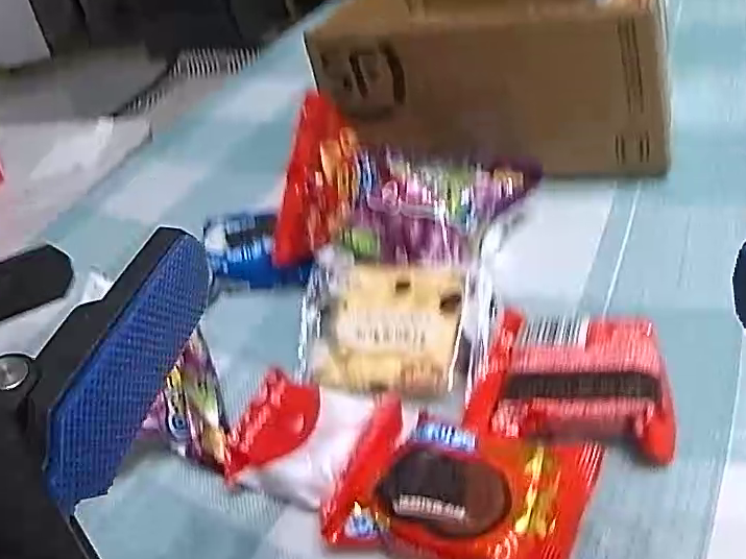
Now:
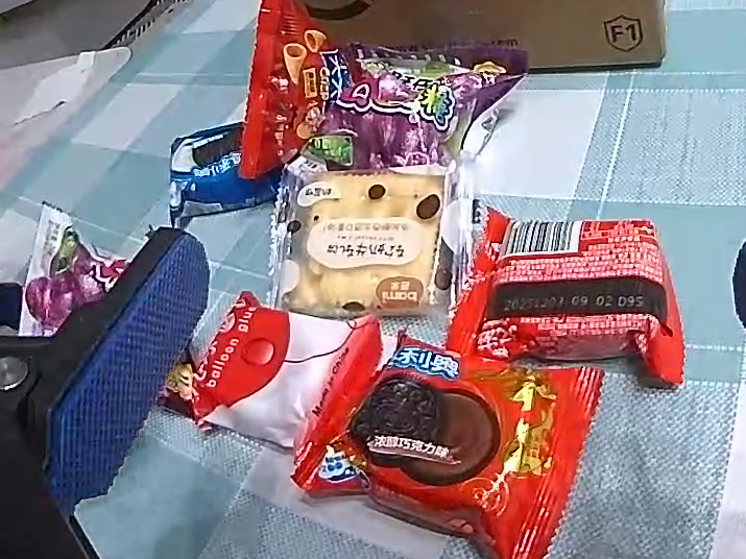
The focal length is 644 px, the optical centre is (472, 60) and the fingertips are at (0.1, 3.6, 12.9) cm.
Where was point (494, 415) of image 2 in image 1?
[507, 482]
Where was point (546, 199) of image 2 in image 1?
[556, 299]
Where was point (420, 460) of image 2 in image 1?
[439, 519]
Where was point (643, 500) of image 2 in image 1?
out of view
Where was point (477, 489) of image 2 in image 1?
[490, 545]
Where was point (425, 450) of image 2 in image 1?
[444, 509]
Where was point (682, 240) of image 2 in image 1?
[678, 339]
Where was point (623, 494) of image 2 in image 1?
[618, 555]
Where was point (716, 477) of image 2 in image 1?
[701, 540]
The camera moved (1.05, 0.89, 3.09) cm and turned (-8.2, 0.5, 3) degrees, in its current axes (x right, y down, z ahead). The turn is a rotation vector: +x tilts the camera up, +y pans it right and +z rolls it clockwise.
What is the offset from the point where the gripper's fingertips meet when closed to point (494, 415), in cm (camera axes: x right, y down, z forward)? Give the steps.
In image 1: (507, 482)
Lens distortion: too large to triangulate
Depth by eye ≈ 17.1 cm
Right of the camera ≈ 0.7 cm
Down from the camera ≈ 10.6 cm
From the fingertips = (right, down, depth) − fingertips = (0.7, 10.6, 17.1) − (0.1, 3.6, 12.9) = (0.6, 7.0, 4.2) cm
Is that point where the fingertips would close? no
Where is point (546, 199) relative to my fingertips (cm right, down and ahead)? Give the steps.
In image 1: (556, 299)
Lens distortion: too large to triangulate
Depth by eye ≈ 28.1 cm
Right of the camera ≈ 3.3 cm
Down from the camera ≈ 6.2 cm
From the fingertips = (right, down, depth) − fingertips = (3.3, 6.2, 28.1) − (0.1, 3.6, 12.9) = (3.2, 2.6, 15.2) cm
Is that point where the fingertips would close? no
